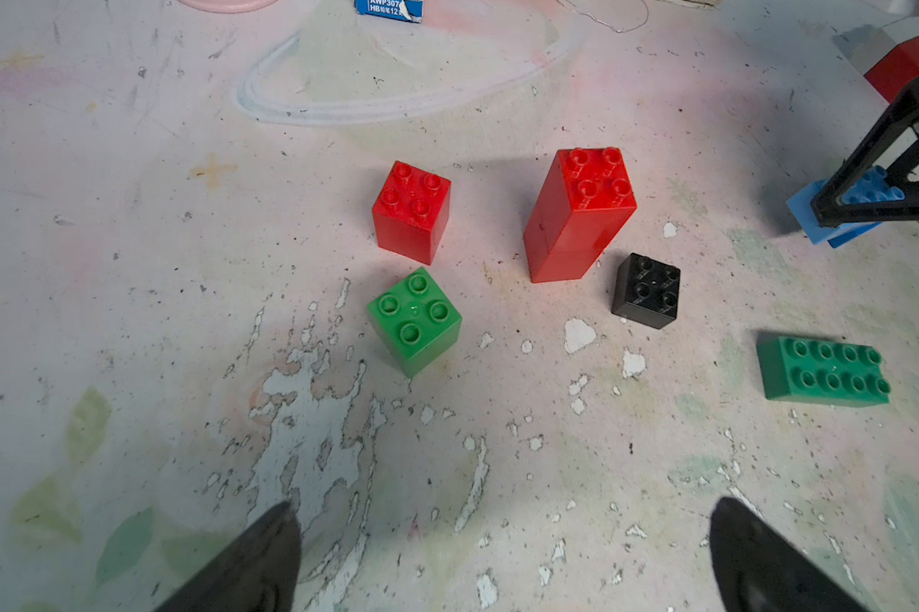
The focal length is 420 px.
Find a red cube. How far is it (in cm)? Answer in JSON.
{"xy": [412, 207], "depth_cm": 20.9}
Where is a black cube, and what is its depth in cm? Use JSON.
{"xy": [648, 279], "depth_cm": 24.3}
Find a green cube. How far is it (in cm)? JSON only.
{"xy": [416, 318], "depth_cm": 19.3}
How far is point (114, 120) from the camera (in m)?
0.250
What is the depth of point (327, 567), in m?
0.185
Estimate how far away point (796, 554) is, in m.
0.075
